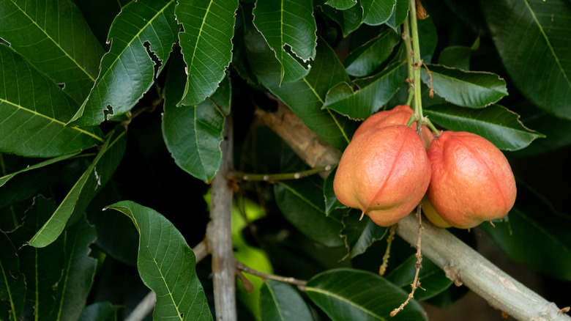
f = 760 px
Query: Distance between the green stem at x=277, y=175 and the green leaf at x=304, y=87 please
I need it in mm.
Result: 136 mm or so.
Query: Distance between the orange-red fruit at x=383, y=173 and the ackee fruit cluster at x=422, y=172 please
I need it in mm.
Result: 31 mm or so.
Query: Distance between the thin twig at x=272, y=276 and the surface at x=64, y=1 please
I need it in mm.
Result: 310 mm or so.
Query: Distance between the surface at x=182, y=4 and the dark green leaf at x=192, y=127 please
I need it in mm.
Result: 105 mm or so.
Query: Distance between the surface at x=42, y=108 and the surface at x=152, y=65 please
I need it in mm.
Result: 97 mm or so.
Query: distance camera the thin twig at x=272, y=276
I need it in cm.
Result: Roughly 72.0 cm from the viewpoint.
